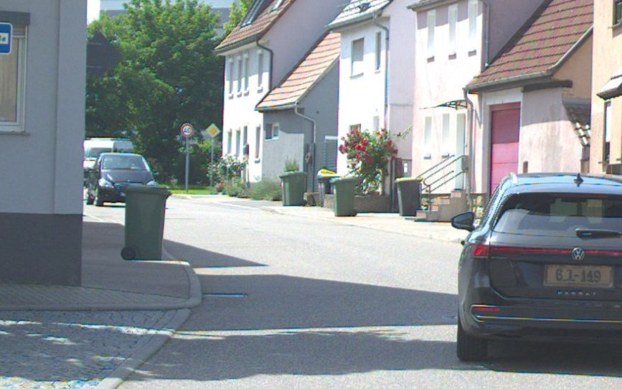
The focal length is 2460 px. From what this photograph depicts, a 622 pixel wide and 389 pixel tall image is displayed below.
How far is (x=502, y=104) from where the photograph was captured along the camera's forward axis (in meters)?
61.8

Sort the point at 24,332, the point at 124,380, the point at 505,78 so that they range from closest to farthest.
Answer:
the point at 124,380 → the point at 24,332 → the point at 505,78

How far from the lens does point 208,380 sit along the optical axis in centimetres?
1764

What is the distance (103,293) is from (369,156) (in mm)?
52091

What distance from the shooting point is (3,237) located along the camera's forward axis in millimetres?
25694

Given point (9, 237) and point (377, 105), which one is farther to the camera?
point (377, 105)

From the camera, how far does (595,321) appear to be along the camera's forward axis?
17508mm

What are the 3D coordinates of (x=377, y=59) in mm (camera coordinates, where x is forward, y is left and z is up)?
(76790, -2087, 4171)

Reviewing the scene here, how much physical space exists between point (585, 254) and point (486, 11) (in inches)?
1831

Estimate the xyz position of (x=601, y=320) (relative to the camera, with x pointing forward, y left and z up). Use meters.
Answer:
(17.50, -2.08, -0.89)

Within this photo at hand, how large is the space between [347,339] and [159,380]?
389 centimetres

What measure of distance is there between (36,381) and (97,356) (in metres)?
1.80

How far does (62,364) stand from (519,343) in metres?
3.41

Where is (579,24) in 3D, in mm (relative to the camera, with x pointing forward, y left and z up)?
(58362, -6396, 4020)

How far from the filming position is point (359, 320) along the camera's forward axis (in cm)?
2378

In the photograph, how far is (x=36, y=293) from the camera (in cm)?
2436

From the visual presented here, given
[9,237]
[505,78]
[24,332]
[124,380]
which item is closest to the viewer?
[124,380]

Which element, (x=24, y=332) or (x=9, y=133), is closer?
(x=24, y=332)

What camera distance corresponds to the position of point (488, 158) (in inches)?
2458

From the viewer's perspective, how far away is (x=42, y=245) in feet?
84.4

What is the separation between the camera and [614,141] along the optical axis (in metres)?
51.0

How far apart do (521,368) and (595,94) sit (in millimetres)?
37295

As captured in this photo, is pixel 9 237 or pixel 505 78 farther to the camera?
pixel 505 78
